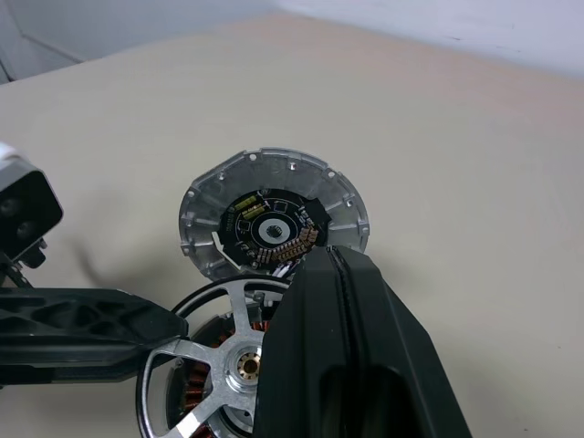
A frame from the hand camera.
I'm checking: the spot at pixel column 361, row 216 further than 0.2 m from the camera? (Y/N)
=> N.
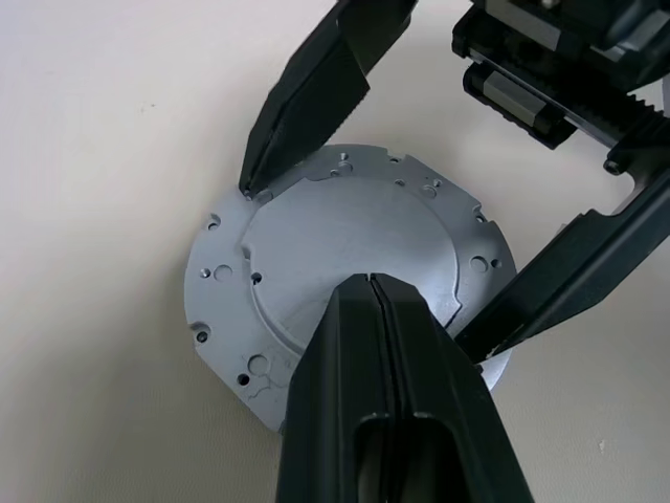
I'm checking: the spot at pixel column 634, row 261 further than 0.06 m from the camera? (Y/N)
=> Y.
